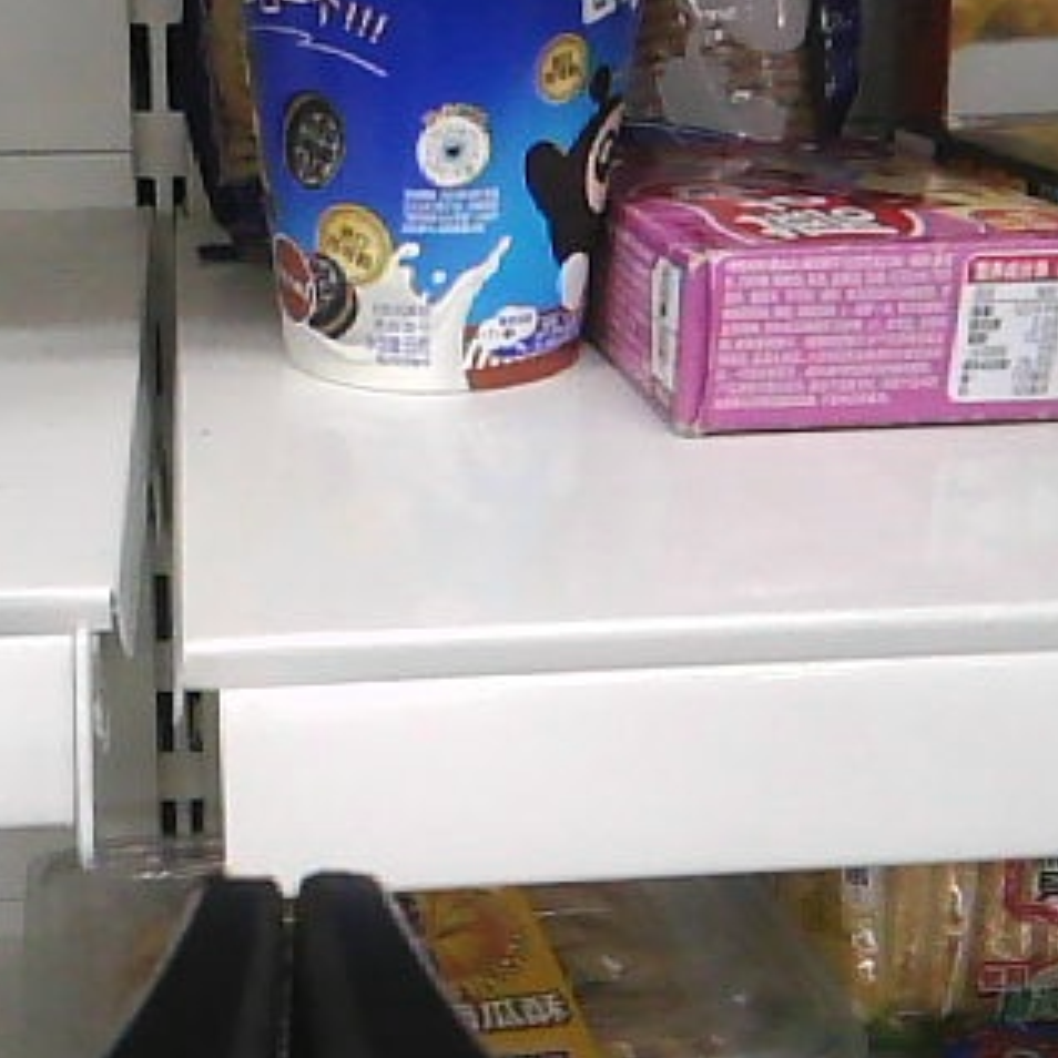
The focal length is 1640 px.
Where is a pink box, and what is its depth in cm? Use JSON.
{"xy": [880, 287], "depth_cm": 29.9}
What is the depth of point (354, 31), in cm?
31.4
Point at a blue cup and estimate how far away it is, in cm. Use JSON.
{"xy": [444, 101], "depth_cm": 31.6}
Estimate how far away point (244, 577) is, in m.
0.253
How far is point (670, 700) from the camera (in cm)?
22.7
